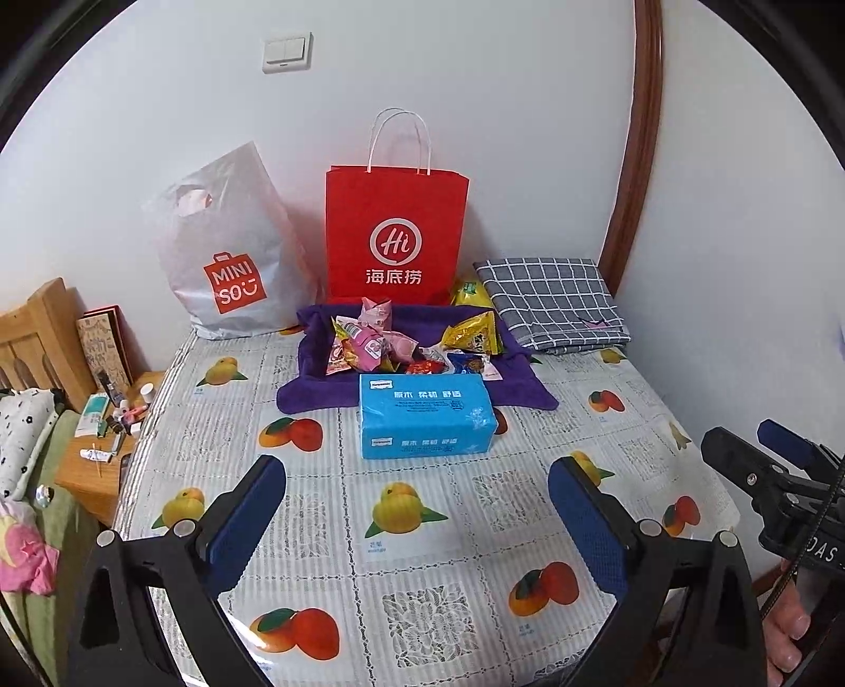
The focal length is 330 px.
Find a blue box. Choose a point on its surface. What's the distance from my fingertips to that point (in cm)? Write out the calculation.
Where the fingertips would meet: at (416, 451), depth ≈ 13.1 cm
Blue box: at (412, 416), depth ≈ 35.0 cm
Ahead = object depth - fingertip depth = 35.0 - 13.1 = 21.9 cm
Right of the fingertips ≈ -0.5 cm
Down from the fingertips ≈ 1.8 cm
Straight-line distance = sqrt(ahead^2 + right^2 + down^2) = sqrt(21.9^2 + (-0.5)^2 + 1.8^2) = 22.0 cm
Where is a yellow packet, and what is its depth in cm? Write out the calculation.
Position in the image: (473, 335)
Edges: (441, 345), (495, 331)
Size in the image = sqrt((495 - 441)^2 + (345 - 331)^2) = 56 px
Actual size ≈ 8.8 cm
Depth = focal length * actual size / size in the image = 330 * 8.8 / 56 = 51.9 cm
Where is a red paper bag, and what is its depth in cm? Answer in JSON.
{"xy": [394, 223], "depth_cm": 48.1}
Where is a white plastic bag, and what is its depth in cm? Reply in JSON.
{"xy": [230, 249], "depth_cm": 40.4}
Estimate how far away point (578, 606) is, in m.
0.235
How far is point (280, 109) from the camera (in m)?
0.408
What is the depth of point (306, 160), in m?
0.487
